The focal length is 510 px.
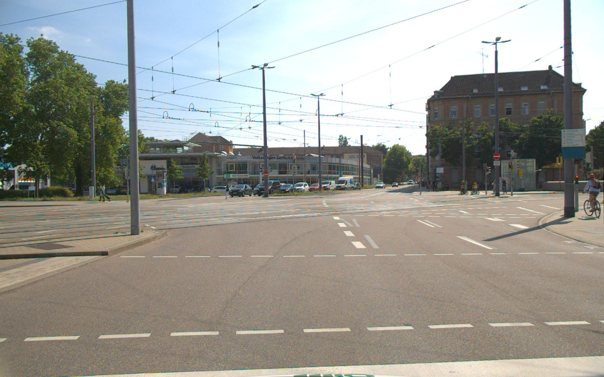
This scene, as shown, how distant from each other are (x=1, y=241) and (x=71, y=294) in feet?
28.5

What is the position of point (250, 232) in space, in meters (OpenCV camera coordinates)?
(-1.82, 1.45, 16.28)

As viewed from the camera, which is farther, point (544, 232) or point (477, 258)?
point (544, 232)

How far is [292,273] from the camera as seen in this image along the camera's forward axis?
8.90 m

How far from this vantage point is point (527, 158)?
229ft

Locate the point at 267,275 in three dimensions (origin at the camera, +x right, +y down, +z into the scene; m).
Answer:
(-0.68, 1.46, 8.69)

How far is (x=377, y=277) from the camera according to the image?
857cm

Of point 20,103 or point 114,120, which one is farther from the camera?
point 114,120

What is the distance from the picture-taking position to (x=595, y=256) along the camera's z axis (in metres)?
11.3

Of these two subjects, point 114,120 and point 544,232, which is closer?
point 544,232

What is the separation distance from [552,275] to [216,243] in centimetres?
818

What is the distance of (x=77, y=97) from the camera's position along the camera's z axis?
216 ft

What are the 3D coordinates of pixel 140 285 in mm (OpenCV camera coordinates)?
(-2524, 1452, 7696)

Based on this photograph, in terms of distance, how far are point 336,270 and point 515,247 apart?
5943 mm

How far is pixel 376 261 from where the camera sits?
34.4 feet

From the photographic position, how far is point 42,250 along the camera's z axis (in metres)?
11.1

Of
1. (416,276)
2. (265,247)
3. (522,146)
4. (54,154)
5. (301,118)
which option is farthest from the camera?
(522,146)

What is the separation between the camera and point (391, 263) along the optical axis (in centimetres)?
1024

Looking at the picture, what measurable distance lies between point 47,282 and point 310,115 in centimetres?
2389

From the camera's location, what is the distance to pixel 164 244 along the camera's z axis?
13.2m

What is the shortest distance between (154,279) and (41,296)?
5.68ft

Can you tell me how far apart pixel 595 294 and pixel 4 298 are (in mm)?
8151

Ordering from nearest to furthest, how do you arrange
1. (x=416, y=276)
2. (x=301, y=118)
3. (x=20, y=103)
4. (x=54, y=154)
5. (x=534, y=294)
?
(x=534, y=294) → (x=416, y=276) → (x=301, y=118) → (x=20, y=103) → (x=54, y=154)
